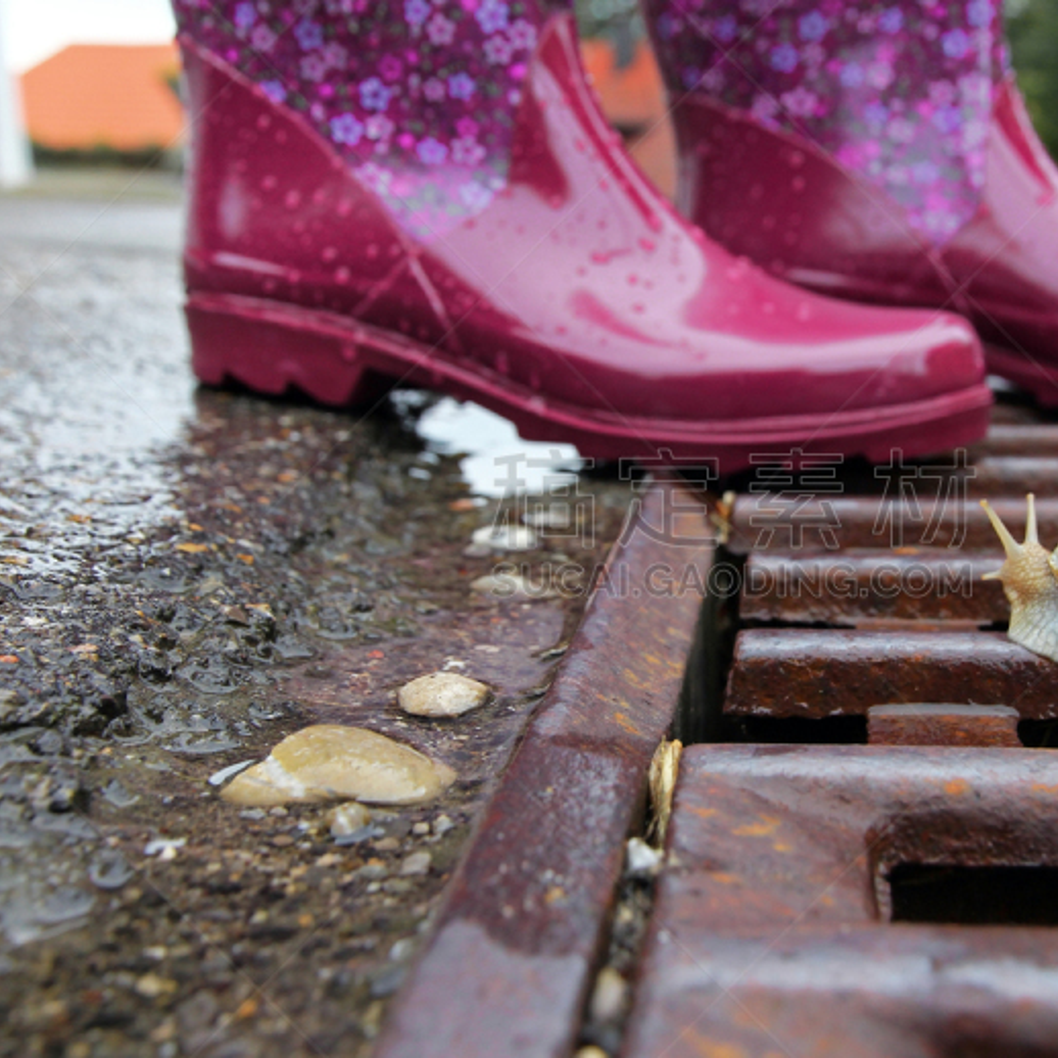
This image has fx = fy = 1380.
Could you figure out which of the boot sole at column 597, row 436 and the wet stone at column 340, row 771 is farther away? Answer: the boot sole
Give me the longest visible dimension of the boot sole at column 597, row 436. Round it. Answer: roughly 9 inches
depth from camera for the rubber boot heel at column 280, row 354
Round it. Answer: roughly 16 inches
